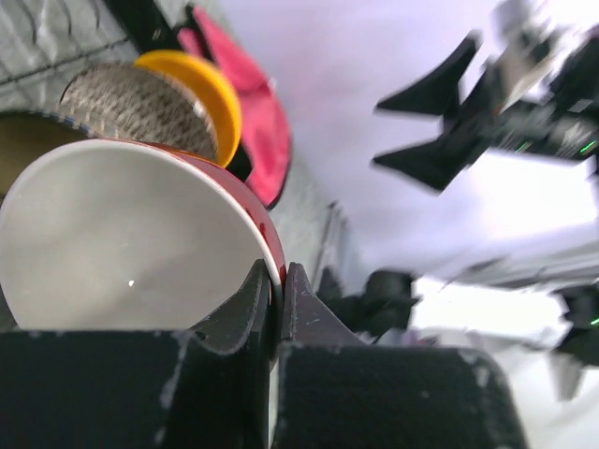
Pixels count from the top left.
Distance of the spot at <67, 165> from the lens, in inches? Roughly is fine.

5in

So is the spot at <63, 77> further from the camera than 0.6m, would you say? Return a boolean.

false

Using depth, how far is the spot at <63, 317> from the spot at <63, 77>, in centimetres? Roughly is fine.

24cm

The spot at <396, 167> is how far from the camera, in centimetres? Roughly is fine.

38cm

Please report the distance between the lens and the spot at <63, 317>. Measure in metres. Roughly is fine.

0.15m

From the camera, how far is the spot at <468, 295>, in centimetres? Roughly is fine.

50cm

